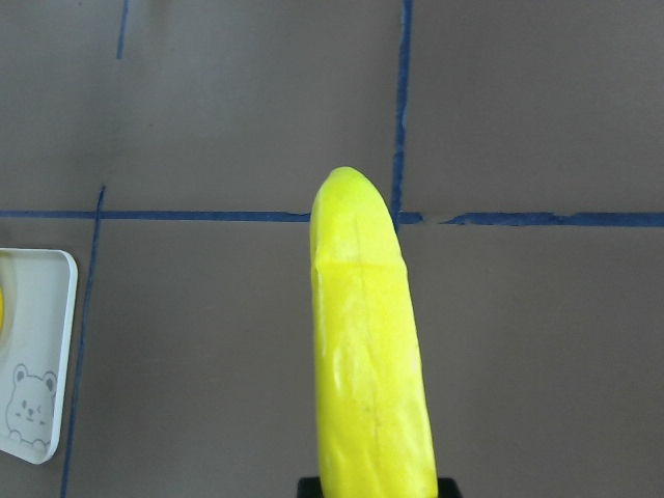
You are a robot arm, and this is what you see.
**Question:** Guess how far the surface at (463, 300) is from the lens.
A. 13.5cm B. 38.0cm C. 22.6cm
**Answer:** B

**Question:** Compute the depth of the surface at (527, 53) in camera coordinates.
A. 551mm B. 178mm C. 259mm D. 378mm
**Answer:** D

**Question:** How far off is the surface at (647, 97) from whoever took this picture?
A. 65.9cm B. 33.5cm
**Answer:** B

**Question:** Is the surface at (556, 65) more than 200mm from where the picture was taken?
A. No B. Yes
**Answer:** B

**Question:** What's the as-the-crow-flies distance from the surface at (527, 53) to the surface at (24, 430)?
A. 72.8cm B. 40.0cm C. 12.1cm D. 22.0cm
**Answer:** A

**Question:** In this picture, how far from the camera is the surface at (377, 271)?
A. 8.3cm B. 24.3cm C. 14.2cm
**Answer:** C

